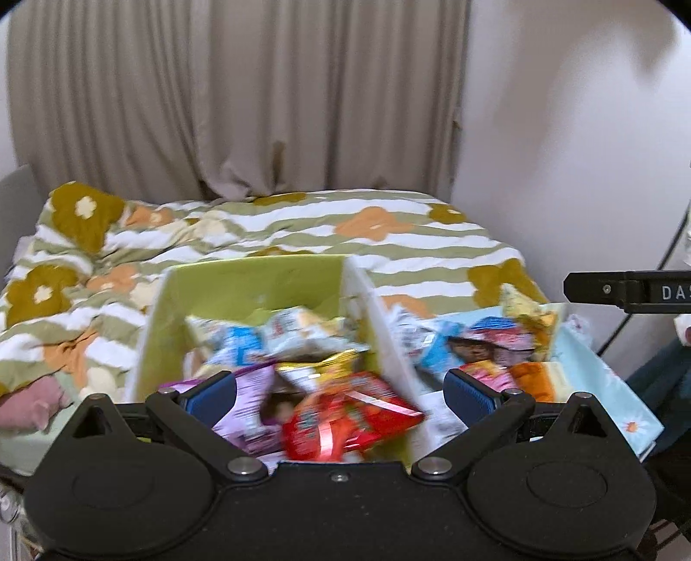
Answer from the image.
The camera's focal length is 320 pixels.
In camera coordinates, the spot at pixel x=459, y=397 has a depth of 123 mm.
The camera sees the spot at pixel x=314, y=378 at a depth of 330 mm.
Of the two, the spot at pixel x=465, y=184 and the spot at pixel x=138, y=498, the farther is the spot at pixel x=465, y=184.
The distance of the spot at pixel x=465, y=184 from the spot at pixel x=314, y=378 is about 1458 mm.
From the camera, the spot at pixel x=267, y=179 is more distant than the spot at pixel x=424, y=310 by 504 mm.
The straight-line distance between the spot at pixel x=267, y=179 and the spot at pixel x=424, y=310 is 929 mm.
